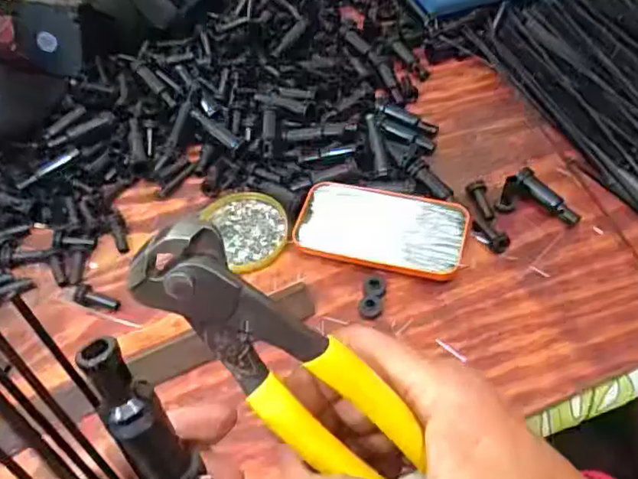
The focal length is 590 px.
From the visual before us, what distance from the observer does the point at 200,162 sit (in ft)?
1.945

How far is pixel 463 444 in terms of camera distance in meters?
0.192

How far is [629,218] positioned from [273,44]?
0.417 meters

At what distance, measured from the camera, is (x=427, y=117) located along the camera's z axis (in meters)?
0.611

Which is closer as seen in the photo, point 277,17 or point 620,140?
point 620,140

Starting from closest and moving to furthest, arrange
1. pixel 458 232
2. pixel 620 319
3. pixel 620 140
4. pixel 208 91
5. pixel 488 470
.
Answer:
pixel 488 470, pixel 620 319, pixel 458 232, pixel 620 140, pixel 208 91

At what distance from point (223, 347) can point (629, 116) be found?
0.523 metres

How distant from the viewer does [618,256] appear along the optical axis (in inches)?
19.50

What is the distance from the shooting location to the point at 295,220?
0.525m

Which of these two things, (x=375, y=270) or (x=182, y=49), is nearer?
(x=375, y=270)

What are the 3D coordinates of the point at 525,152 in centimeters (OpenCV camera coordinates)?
(20.1, -8.5, 57.3)

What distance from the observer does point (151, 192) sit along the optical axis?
584mm

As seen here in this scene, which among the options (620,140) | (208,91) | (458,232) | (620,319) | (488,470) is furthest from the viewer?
(208,91)

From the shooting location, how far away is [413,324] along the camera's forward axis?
470mm

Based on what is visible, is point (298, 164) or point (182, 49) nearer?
point (298, 164)

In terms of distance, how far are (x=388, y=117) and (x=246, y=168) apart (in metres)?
0.152

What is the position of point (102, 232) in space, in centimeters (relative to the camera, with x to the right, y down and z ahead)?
(-20.5, -0.6, 55.5)

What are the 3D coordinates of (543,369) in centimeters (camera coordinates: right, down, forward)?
(17.0, 9.9, 44.4)

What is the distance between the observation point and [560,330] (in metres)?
0.457

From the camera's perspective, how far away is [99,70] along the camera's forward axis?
0.652m

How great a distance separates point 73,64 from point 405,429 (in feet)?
1.930

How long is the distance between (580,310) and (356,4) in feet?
1.579

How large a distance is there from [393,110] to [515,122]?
0.407 feet
